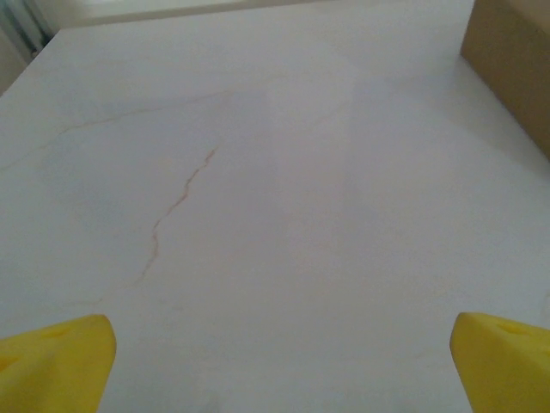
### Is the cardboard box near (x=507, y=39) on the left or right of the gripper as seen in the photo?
Right.

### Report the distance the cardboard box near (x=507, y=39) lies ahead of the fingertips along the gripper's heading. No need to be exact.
17 cm.

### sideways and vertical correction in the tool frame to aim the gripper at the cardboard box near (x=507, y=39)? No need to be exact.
Right 14 cm, up 8 cm.

